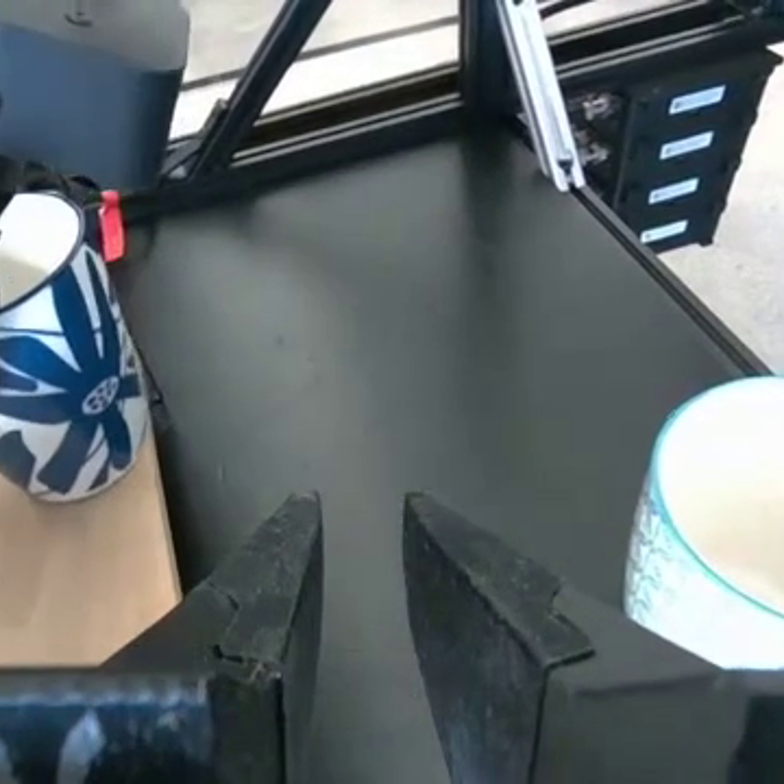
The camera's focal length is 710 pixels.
1. Q: how far are the fingertips from the blue floral mug located at x=59, y=347 (millimeters)? Leave out the unit.
174
